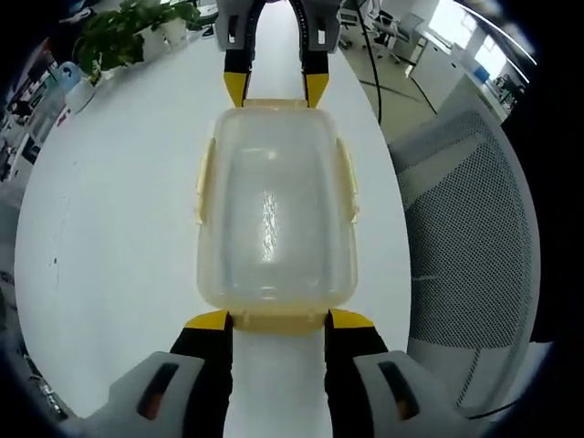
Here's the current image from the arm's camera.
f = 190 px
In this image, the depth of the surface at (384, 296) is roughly 19 centimetres.
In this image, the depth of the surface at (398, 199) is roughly 23 centimetres.
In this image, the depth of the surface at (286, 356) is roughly 17 centimetres.
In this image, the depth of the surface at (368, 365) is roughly 5 centimetres.
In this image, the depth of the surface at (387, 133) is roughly 127 centimetres.
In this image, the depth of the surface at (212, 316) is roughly 9 centimetres.
